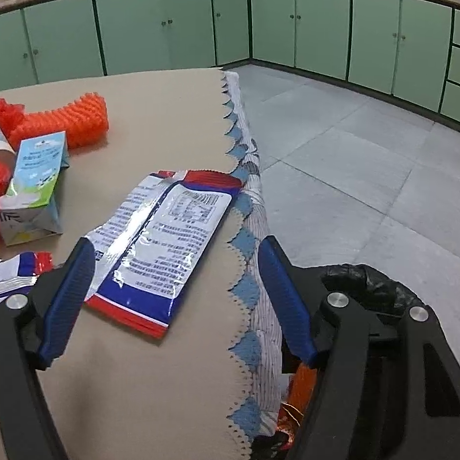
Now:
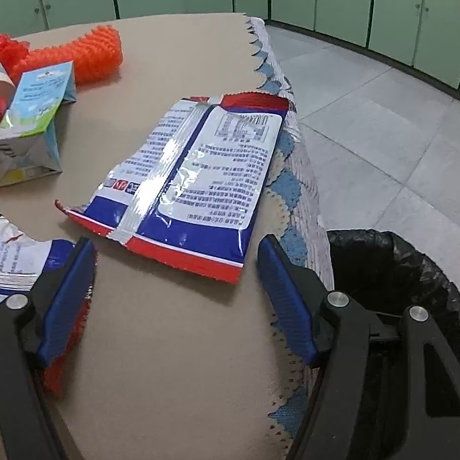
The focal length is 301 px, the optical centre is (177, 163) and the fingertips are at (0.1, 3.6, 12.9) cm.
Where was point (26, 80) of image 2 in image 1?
[25, 148]
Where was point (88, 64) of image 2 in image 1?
[78, 131]
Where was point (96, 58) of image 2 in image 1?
[85, 126]
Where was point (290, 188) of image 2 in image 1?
[248, 243]
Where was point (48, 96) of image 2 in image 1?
[46, 166]
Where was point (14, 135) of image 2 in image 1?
[22, 205]
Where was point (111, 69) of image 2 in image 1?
[98, 135]
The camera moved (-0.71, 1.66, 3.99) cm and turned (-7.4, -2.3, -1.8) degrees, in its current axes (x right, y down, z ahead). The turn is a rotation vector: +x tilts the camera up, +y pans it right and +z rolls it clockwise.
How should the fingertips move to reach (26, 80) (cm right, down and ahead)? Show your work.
In image 1: (25, 148)
Lens distortion: too large to triangulate
Depth by eye ≈ 22.2 cm
Right of the camera ≈ -12.6 cm
Down from the camera ≈ -6.9 cm
From the fingertips = (right, down, depth) - fingertips = (-12.6, -6.9, 22.2) - (0.1, 3.6, 12.9) = (-12.7, -10.5, 9.3) cm
Between the fingers? no
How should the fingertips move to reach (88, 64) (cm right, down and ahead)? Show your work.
In image 1: (78, 131)
Lens distortion: too large to triangulate
Depth by eye ≈ 26.0 cm
Right of the camera ≈ -8.3 cm
Down from the camera ≈ -9.2 cm
From the fingertips = (right, down, depth) - fingertips = (-8.3, -9.2, 26.0) - (0.1, 3.6, 12.9) = (-8.4, -12.8, 13.1) cm
Between the fingers? no
